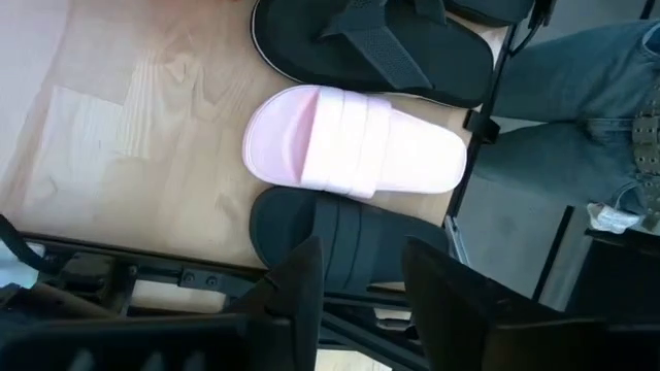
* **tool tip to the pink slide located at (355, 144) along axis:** 0.203 metres
